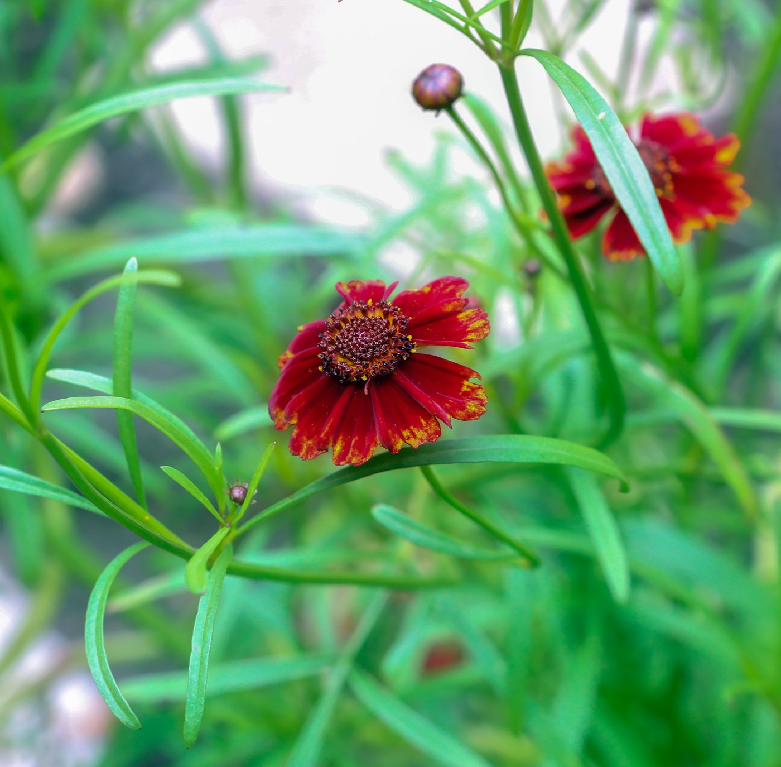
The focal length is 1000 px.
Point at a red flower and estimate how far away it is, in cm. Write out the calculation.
Location: (378, 370)
Edge pixels: (278, 428), (484, 312)
Span in pixels = √((484 - 278)² + (428 - 312)²) = 236 px
Actual span ≈ 3.3 cm
Distance from the camera = focal length × actual span / span in pixels = 1000 × 3.3 / 236 = 14.0 cm
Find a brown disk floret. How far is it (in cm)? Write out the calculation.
Location: (364, 341)
Edge pixels: (321, 359), (406, 323)
Span in pixels = √((406 - 321)² + (359 - 323)²) = 92 px
Actual span ≈ 1.3 cm
Distance from the camera = focal length × actual span / span in pixels = 1000 × 1.3 / 92 = 14.1 cm
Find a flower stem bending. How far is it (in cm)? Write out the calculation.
Location: (568, 254)
Edge pixels: (505, 66), (618, 435)
Span in pixels = √((618 - 505)² + (435 - 66)²) = 386 px
Actual span ≈ 5.4 cm
Distance from the camera = focal length × actual span / span in pixels = 1000 × 5.4 / 386 = 14.0 cm
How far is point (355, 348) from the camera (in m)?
0.137
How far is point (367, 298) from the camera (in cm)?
14.7
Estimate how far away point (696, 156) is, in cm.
17.1
